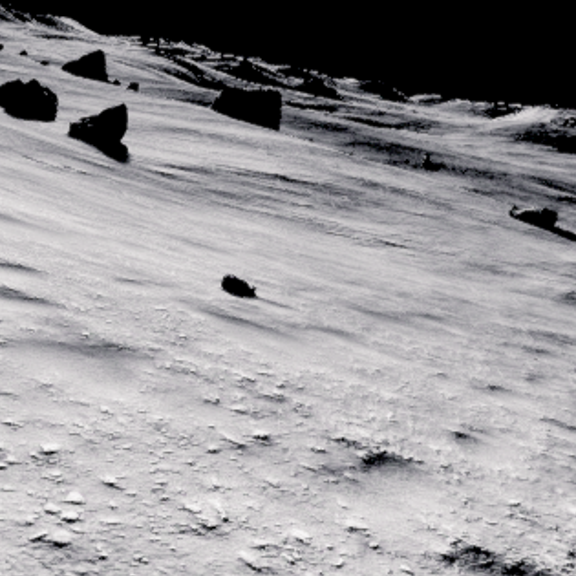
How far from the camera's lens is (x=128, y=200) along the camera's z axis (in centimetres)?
1597

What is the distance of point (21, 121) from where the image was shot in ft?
97.0

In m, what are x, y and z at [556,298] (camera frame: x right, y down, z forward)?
(8.51, 0.40, 18.57)

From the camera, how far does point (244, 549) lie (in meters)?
2.40

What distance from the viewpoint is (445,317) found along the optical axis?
1196cm

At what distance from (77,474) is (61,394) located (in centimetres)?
87

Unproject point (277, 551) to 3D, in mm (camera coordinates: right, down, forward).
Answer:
(-48, 1146, 2459)

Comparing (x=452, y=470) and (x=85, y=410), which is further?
(x=452, y=470)

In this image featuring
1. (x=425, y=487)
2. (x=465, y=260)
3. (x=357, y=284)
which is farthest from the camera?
(x=465, y=260)

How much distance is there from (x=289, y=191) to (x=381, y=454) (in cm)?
2581

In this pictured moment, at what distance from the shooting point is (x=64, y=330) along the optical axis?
4411 millimetres

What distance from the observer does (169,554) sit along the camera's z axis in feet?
7.21

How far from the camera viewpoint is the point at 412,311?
1152cm

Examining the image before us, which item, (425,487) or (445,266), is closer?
(425,487)

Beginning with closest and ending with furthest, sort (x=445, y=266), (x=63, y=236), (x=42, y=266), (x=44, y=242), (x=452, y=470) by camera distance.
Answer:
(x=452, y=470) < (x=42, y=266) < (x=44, y=242) < (x=63, y=236) < (x=445, y=266)

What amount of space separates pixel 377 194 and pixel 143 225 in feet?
80.7

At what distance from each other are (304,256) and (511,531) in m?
11.7

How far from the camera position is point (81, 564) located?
1983 millimetres

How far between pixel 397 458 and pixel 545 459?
1.88m

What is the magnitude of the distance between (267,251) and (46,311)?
974 centimetres

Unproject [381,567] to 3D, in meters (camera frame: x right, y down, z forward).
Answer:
(0.43, 1.28, 2.58)

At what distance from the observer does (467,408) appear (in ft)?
19.5

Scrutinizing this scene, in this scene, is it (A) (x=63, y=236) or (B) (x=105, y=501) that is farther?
(A) (x=63, y=236)
